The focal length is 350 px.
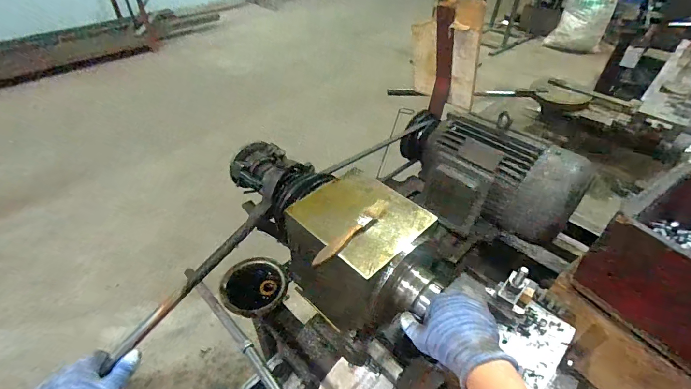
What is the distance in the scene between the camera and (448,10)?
817 mm

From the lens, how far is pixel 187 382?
4.356 feet

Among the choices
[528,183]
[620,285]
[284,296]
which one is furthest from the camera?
[284,296]

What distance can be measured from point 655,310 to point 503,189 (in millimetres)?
273

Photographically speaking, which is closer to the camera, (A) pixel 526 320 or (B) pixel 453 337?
(B) pixel 453 337

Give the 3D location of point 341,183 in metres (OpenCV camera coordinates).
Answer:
(-0.007, -0.019, 0.581)

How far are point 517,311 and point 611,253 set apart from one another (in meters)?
0.17

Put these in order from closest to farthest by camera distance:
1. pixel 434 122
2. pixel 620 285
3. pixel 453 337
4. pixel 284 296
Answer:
pixel 453 337 → pixel 620 285 → pixel 284 296 → pixel 434 122

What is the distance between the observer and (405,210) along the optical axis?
1.728 ft

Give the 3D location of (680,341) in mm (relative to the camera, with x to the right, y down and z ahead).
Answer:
(453, 199, 473)

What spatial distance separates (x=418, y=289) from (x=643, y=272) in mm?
314

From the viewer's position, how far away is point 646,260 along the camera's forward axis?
0.48 meters

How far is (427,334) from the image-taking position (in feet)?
1.33

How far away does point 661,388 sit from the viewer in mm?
526

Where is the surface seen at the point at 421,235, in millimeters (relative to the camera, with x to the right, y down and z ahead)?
(108, 59, 497)

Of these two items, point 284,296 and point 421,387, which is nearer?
point 421,387

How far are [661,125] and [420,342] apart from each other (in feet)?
3.20

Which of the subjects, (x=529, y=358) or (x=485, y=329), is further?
(x=529, y=358)

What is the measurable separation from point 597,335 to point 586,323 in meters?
0.02

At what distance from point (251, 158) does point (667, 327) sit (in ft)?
2.36

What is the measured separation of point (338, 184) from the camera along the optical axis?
580mm

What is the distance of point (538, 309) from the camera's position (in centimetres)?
50.8

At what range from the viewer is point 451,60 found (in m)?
0.92
